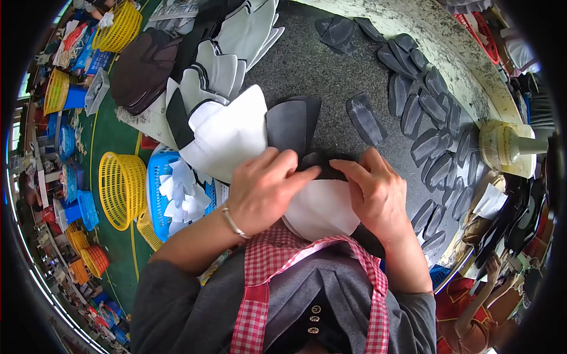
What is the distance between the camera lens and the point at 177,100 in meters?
0.274

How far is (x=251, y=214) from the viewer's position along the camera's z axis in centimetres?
22.3

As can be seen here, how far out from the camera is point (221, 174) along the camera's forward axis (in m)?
0.298

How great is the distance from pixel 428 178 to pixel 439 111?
5.45 inches

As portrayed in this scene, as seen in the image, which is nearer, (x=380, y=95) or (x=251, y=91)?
(x=251, y=91)

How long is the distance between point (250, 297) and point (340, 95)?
308 millimetres

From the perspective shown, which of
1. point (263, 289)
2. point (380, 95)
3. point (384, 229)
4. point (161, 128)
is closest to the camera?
point (263, 289)

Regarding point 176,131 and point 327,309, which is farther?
point 176,131

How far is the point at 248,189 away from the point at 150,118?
12.01 inches

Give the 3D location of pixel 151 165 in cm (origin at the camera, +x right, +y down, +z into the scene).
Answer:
(-68.1, -5.7, 76.3)

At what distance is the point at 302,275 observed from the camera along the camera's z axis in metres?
0.194

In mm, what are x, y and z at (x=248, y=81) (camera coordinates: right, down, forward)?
(-58, -158, 269)

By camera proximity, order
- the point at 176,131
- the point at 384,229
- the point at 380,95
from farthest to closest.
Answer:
the point at 176,131, the point at 380,95, the point at 384,229

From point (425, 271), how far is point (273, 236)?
0.941 feet

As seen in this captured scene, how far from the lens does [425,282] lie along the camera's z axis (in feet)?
0.680

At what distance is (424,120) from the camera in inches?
9.84

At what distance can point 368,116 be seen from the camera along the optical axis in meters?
0.262

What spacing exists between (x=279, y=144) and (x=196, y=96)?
0.156 meters

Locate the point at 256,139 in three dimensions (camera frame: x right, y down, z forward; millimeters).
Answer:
(-40, -57, 271)

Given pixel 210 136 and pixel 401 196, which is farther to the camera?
pixel 210 136

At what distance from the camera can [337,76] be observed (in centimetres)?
25.5

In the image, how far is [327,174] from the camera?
276 mm

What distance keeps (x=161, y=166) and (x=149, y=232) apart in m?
0.672
